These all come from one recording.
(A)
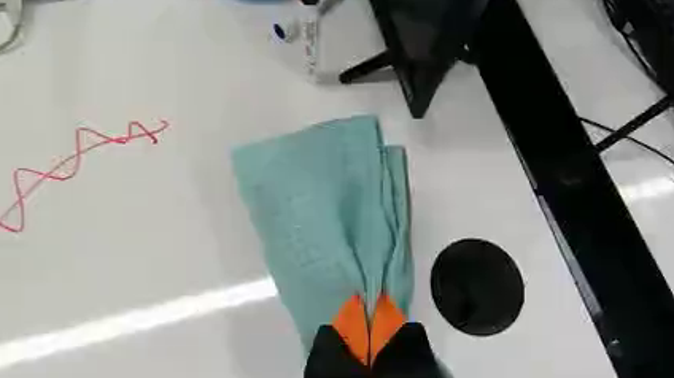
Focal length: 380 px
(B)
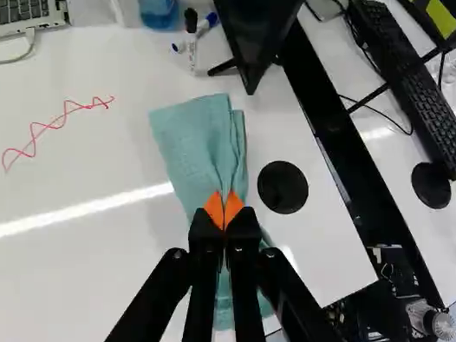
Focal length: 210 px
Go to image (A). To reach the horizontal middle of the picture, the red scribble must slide right.
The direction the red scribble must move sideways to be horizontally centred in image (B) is right.
